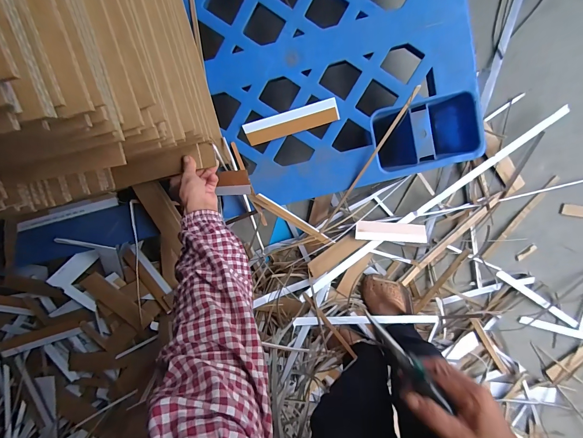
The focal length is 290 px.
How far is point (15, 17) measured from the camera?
0.513ft

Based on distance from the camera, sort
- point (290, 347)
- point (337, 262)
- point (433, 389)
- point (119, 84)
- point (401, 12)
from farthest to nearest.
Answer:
point (337, 262) > point (290, 347) > point (401, 12) > point (433, 389) > point (119, 84)

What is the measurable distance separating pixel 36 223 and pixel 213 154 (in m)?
0.401

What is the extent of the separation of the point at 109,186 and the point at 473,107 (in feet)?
2.203

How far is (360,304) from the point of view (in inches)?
28.27

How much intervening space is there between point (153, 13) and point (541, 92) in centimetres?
80.7

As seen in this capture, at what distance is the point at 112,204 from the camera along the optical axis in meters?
0.571

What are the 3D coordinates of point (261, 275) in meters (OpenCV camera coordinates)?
(-0.075, 0.144, 0.726)

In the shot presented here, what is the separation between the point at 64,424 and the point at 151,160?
2.237ft

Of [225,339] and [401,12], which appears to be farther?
[401,12]

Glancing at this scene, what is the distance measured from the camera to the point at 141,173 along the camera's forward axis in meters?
0.496

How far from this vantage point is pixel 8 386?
0.657 m

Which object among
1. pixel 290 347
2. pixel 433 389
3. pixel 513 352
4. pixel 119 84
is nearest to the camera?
pixel 119 84

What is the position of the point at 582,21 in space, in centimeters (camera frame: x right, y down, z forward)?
(63.6, -43.2, 62.7)

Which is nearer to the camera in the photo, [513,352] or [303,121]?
[303,121]

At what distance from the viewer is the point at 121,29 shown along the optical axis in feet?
0.854

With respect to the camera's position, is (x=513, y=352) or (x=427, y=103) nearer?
(x=427, y=103)

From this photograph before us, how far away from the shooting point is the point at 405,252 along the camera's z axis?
0.727 m

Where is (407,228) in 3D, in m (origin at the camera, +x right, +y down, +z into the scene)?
(0.280, 0.024, 0.690)

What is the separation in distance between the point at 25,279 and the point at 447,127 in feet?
3.262

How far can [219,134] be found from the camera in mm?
542

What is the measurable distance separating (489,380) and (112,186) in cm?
100.5

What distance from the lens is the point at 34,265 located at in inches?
26.39
